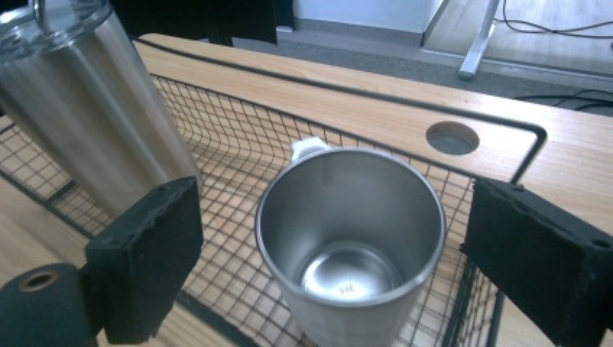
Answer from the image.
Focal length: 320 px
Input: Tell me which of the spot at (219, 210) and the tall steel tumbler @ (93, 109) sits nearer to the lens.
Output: tall steel tumbler @ (93, 109)
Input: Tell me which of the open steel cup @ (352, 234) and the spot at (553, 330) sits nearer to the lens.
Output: spot at (553, 330)
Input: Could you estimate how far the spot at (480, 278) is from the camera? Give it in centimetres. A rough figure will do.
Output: 22
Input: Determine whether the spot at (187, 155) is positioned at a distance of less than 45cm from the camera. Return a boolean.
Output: True
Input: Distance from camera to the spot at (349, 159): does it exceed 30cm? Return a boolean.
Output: False
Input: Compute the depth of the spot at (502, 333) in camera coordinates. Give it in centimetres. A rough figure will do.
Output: 20
